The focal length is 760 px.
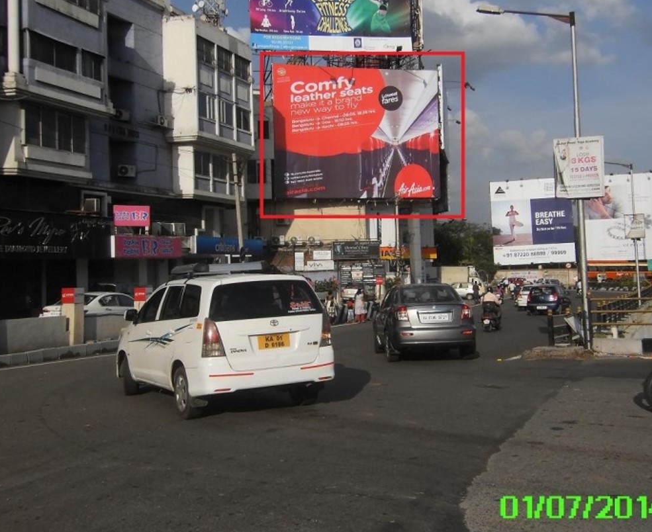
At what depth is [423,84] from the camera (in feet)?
173

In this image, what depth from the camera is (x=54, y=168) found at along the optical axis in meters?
30.2

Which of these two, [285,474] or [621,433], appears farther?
[621,433]

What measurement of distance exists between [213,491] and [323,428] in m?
2.61

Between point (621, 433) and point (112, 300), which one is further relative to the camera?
point (112, 300)

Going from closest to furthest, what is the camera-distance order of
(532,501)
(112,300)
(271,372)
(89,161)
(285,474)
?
(532,501) < (285,474) < (271,372) < (112,300) < (89,161)

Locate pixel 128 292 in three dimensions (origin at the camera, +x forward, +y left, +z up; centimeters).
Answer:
(3705, 969, -128)

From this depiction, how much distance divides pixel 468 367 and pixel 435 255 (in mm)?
59846

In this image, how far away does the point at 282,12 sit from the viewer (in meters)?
50.2

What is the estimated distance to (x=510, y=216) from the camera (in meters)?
78.1

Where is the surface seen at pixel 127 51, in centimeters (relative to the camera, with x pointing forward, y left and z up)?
(3869, 1006, 1084)

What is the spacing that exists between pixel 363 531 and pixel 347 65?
53.8 meters

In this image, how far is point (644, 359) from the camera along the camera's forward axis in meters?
14.2

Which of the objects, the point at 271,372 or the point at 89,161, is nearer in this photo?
the point at 271,372

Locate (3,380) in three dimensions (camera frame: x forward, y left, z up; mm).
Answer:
(14303, 6119, -2180)

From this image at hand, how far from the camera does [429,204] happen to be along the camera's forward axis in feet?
201

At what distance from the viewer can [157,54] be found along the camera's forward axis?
40.6 metres

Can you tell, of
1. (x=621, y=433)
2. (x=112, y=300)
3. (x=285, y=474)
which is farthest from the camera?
(x=112, y=300)

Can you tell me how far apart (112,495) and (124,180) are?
33295 mm

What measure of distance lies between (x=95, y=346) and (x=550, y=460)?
54.3 feet

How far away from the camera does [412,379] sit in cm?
1234

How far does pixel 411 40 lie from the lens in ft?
177

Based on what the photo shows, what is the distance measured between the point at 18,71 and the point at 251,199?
27769 millimetres
